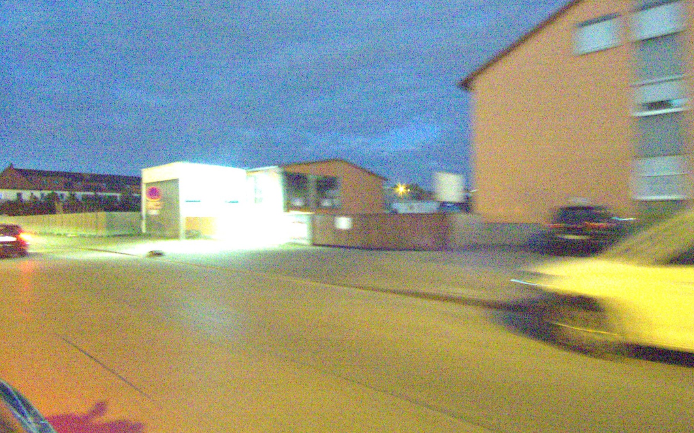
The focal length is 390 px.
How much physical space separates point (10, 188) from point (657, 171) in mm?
97789

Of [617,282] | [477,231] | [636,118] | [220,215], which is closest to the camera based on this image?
[617,282]

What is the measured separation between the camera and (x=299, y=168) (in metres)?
23.2

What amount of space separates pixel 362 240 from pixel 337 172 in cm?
864

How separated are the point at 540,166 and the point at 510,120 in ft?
8.03

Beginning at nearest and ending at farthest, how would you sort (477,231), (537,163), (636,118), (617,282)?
(617,282)
(636,118)
(537,163)
(477,231)

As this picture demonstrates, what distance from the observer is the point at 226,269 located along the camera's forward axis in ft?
40.6

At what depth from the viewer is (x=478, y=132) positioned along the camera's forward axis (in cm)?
1890

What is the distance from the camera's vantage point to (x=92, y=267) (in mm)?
12136

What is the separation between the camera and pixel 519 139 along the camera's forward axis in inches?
698

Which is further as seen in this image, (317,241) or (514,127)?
(317,241)

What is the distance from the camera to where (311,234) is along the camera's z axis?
20564 millimetres

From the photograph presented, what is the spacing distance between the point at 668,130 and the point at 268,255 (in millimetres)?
15272

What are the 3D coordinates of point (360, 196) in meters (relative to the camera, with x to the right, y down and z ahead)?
(0.96, -1.37, 27.68)

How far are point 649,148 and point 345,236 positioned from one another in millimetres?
12390

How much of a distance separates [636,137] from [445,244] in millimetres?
8009

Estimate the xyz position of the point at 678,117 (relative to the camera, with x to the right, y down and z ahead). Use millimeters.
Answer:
(11782, -3439, 14389)

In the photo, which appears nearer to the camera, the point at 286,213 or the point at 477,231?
the point at 477,231

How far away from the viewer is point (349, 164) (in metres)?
26.8

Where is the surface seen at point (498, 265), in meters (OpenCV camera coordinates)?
(4.09, 1.28, 10.84)

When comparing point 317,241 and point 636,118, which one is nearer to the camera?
point 636,118

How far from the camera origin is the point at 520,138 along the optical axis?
17676 millimetres

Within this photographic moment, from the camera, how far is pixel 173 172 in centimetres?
3017
